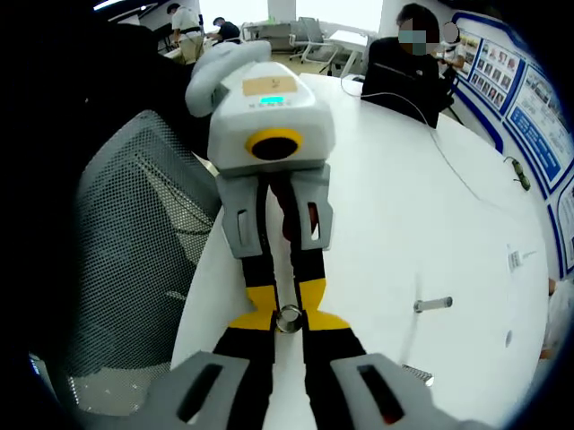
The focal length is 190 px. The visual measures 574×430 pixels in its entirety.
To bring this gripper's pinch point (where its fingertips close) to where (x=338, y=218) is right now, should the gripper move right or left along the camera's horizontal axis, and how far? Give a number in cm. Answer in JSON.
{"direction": "right", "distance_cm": 5.7}

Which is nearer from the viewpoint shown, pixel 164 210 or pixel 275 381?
pixel 275 381

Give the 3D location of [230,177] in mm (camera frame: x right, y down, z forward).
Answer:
(-42, -31, 126)

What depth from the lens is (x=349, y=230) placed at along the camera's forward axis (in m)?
0.226

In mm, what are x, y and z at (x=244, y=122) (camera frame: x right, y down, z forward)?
(-19, -41, 69)

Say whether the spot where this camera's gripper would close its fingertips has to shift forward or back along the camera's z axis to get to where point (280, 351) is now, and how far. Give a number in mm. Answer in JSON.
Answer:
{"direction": "forward", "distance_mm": 38}

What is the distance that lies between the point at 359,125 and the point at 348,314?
13.30 inches

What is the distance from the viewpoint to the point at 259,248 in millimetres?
129

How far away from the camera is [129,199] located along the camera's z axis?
0.471ft

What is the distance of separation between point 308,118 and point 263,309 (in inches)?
4.94

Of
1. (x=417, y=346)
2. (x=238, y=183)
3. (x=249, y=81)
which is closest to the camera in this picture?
(x=249, y=81)

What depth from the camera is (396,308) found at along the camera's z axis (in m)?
0.180

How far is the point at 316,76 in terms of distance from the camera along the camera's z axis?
0.458m

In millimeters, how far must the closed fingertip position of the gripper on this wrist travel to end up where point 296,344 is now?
79

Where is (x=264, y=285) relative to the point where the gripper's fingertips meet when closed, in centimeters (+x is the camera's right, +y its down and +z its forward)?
(-2.3, -1.7, 0.3)

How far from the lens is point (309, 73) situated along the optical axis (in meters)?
2.155

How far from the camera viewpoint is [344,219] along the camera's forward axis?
23.3 cm

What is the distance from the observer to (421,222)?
23.0 cm

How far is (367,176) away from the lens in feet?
0.871

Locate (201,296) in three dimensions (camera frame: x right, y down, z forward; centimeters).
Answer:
(-10.3, 8.7, 18.9)

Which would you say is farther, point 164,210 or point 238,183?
point 164,210

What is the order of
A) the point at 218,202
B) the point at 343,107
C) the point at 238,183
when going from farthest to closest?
the point at 343,107 > the point at 218,202 > the point at 238,183

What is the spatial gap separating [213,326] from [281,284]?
93 mm

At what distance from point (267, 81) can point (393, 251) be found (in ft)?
0.739

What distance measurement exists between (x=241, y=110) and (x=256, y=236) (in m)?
0.085

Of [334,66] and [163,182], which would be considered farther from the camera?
[334,66]

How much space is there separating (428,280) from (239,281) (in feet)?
0.781
